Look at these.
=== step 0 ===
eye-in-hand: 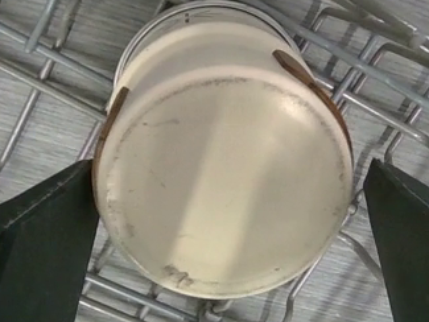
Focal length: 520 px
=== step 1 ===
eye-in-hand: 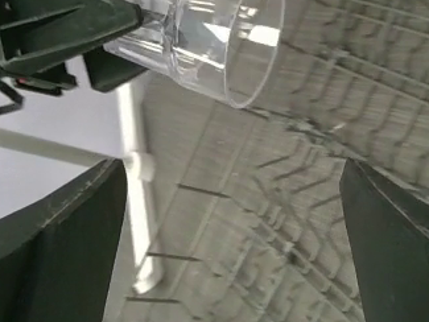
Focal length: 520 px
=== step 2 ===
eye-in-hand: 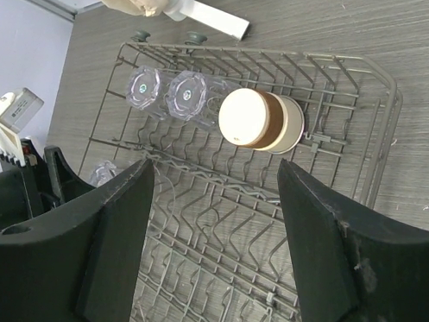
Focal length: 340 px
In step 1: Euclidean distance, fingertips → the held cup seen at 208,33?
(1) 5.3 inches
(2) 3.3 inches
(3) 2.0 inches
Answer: (1) 5.3 inches
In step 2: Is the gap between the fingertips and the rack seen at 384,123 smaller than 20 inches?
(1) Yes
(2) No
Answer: (1) Yes
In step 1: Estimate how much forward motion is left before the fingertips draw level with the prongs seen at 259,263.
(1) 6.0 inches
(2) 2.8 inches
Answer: (1) 6.0 inches
